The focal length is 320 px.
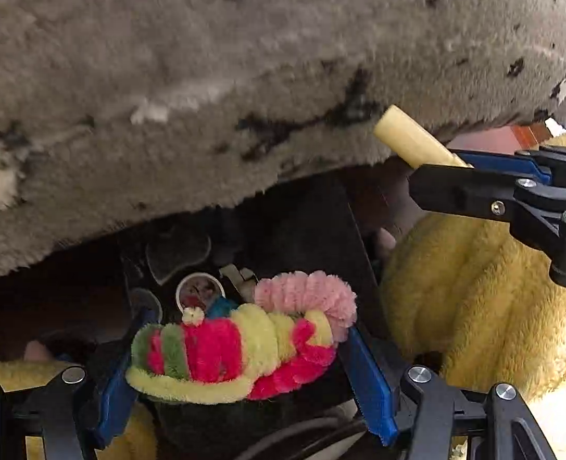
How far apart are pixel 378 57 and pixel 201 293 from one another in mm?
361

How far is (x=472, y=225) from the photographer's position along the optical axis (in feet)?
0.881

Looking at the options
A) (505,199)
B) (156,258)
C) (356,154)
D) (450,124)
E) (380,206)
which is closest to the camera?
(505,199)

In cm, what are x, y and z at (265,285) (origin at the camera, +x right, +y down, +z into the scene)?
(-0.6, 1.9, 10.8)

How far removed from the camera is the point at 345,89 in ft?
0.488

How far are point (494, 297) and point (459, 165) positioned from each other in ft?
0.553

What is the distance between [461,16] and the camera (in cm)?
12.3

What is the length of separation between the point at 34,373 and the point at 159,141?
0.673 ft

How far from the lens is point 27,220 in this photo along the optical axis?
0.388 ft

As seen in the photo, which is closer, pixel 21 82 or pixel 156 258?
pixel 21 82

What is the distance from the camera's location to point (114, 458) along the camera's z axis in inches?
6.80

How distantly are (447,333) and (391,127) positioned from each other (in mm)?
230

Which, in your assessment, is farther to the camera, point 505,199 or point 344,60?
point 344,60

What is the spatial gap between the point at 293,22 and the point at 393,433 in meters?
0.131

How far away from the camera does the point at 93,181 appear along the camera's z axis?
124 mm

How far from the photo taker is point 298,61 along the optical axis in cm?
11.9

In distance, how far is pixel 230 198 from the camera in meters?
0.203

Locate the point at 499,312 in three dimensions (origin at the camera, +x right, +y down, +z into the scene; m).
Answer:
(0.180, 0.066, 0.213)

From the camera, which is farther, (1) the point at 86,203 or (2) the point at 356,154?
(2) the point at 356,154

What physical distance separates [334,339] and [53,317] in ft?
1.265

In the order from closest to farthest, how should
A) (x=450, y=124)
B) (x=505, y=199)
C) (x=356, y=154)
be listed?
(x=505, y=199)
(x=356, y=154)
(x=450, y=124)

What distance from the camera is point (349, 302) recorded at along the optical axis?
10.5cm

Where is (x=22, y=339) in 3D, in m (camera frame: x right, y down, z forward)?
(-0.333, 0.145, 0.295)
